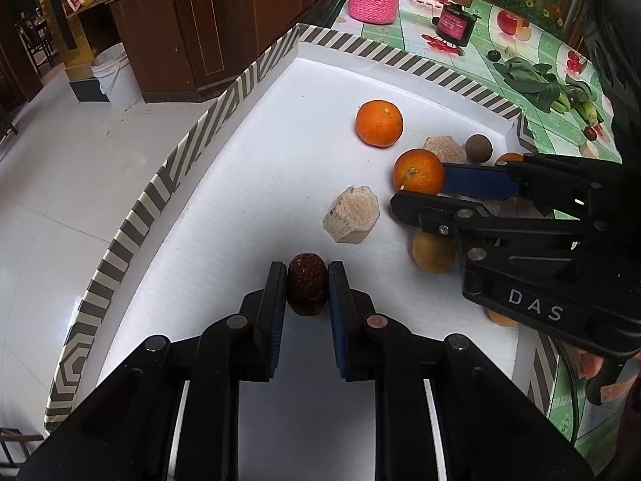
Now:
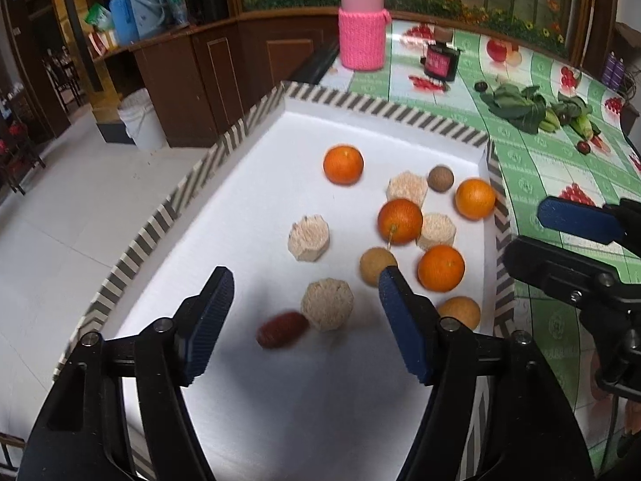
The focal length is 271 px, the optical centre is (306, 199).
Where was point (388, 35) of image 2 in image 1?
out of view
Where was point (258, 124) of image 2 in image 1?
[270, 70]
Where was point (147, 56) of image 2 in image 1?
[124, 8]
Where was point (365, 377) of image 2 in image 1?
hidden
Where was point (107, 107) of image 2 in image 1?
[81, 64]
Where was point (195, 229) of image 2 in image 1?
[198, 202]
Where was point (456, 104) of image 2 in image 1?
[473, 70]
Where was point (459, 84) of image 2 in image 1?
[472, 50]
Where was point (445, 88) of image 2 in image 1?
[460, 52]
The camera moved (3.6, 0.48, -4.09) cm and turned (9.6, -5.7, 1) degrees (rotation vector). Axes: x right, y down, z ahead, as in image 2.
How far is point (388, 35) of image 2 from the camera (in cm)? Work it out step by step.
In image 1: out of view, so can't triangulate
Depth ~ 47.1 cm
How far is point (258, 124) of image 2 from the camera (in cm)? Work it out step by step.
In image 1: (270, 70)
Lens distortion: too large to triangulate
Depth ~ 24.4 cm
